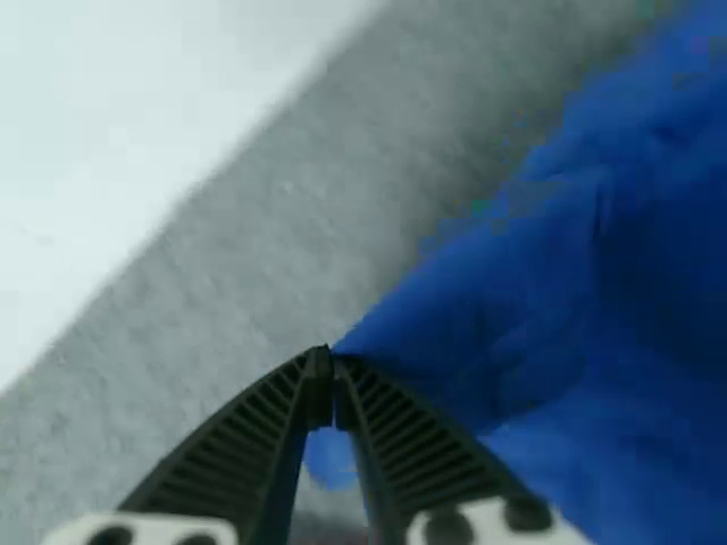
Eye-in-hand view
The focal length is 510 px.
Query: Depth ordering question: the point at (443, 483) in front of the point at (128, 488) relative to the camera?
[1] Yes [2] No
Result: 1
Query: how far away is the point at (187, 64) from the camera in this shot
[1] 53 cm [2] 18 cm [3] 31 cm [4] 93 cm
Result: 3
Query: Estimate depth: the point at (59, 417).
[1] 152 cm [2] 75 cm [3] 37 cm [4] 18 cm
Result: 3
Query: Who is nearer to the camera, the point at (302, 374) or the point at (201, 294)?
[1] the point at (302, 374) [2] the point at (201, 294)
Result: 1
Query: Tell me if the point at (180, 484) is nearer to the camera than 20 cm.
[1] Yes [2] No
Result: 1
